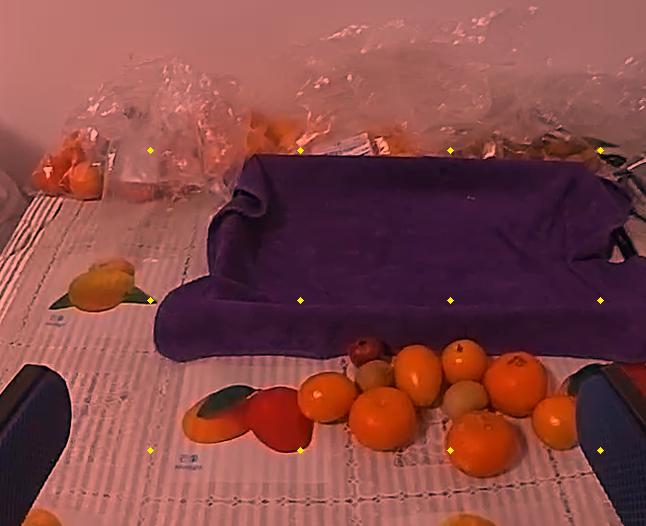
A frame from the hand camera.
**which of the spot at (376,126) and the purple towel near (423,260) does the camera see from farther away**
spot at (376,126)

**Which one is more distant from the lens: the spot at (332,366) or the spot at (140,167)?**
spot at (140,167)

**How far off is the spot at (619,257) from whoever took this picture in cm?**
47.3

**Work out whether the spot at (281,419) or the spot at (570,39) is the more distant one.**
spot at (570,39)

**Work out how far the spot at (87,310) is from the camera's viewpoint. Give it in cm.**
45.2

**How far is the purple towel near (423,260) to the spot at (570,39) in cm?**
33.4

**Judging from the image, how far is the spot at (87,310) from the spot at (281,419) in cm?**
18.5

